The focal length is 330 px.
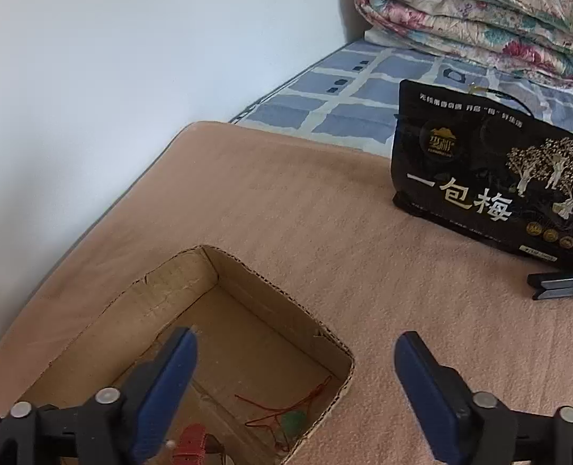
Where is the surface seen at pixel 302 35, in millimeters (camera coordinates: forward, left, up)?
(687, -35, 480)

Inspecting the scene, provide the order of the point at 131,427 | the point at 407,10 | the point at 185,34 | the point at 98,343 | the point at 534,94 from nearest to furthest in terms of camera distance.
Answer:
1. the point at 131,427
2. the point at 98,343
3. the point at 185,34
4. the point at 534,94
5. the point at 407,10

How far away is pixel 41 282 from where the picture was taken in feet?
1.162

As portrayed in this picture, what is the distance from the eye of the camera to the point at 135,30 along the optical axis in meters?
0.358

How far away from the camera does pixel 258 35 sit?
57.3 cm

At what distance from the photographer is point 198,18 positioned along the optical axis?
0.438 meters

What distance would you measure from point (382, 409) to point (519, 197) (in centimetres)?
22.6

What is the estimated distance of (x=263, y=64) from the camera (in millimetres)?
620

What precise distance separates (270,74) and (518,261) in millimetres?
595

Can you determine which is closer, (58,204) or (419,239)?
(419,239)

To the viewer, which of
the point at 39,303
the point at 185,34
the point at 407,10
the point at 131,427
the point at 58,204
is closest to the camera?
the point at 131,427

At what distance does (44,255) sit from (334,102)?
0.552 meters

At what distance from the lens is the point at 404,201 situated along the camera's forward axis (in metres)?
0.350

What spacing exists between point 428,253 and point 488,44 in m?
0.751

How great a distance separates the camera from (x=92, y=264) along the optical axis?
35.3 centimetres

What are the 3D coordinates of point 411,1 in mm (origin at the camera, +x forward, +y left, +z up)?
(675, -335, 633)

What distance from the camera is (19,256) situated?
319mm

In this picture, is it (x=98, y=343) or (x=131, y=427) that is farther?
(x=98, y=343)

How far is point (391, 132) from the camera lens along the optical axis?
47.5 cm

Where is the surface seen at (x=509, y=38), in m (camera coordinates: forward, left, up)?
(0.608, -0.596, 0.534)

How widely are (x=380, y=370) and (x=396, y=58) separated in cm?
78.6

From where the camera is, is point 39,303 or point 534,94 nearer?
point 39,303

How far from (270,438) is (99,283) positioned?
257 millimetres
